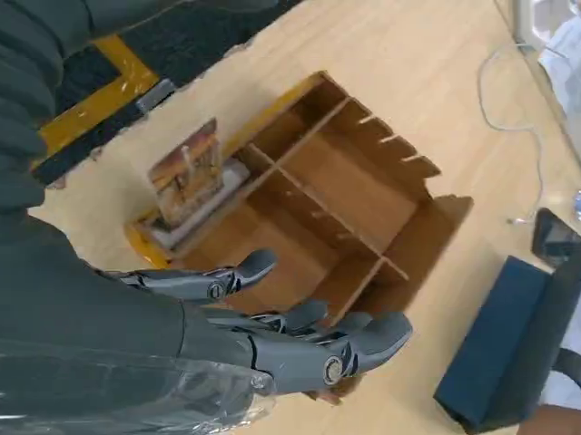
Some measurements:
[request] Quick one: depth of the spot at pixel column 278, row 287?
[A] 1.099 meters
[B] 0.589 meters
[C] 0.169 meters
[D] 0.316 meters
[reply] D
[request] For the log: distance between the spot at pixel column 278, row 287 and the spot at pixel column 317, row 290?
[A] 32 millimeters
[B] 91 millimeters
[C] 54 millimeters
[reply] A
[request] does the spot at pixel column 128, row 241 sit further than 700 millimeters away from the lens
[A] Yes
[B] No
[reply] B
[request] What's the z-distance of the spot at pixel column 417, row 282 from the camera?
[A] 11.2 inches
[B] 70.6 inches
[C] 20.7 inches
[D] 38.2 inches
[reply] A
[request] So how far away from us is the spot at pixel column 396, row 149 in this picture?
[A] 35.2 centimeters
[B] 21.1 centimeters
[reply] A
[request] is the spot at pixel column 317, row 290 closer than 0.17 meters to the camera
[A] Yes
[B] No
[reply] B
